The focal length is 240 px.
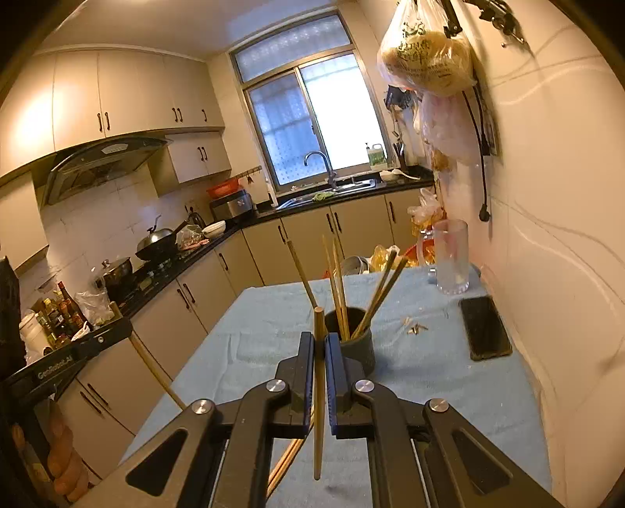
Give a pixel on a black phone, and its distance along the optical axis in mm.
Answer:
(484,328), 350 mm

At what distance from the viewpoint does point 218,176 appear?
7.012 ft

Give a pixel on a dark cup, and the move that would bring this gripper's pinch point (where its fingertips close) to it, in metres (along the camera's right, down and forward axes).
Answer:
[358,351], offset (0.059, 0.074, 0.207)

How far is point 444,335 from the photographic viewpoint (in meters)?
0.386

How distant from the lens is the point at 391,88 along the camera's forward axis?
1021mm

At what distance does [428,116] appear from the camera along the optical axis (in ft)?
1.736

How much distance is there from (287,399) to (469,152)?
28.98 inches

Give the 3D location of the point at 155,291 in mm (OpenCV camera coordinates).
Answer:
(-814, 76, 1016)

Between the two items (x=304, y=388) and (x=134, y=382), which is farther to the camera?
(x=134, y=382)

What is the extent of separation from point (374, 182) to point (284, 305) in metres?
1.358

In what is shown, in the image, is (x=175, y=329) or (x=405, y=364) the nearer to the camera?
(x=405, y=364)

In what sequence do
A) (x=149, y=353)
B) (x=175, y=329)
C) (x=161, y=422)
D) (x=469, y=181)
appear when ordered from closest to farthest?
(x=161, y=422)
(x=469, y=181)
(x=149, y=353)
(x=175, y=329)

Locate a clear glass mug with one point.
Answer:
(450, 256)

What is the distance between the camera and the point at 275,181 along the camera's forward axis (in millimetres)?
2206

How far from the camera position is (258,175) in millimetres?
2076

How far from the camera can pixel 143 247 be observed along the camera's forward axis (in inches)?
47.29

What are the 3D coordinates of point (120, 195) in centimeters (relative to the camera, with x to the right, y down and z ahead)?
(-141.6, -58.0, 122.4)

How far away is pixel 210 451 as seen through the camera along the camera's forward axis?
51 millimetres

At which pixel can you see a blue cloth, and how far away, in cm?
(254, 332), 56.4 cm

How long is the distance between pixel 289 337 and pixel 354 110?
6.572ft

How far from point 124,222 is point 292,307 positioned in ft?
5.023
